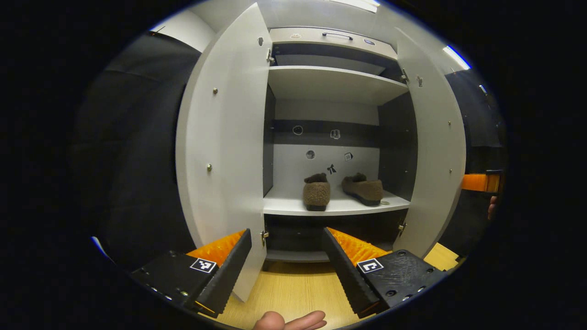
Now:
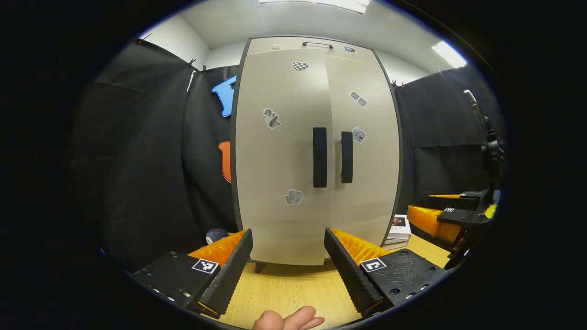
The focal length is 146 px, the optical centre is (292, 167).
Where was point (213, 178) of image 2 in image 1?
hidden
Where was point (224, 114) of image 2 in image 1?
hidden
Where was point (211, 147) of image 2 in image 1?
hidden
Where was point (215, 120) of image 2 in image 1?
hidden
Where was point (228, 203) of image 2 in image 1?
hidden
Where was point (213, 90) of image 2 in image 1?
hidden
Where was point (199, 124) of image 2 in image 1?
hidden
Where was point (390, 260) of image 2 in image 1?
on the gripper
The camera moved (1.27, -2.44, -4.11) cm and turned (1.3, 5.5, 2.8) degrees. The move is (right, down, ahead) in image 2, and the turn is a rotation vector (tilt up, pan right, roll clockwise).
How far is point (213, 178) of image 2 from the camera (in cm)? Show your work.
Same point in image 1: hidden, so can't triangulate
Estimated depth ≈ 78.4 cm
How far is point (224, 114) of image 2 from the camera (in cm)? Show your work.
Same point in image 1: hidden, so can't triangulate
Estimated depth ≈ 79.5 cm
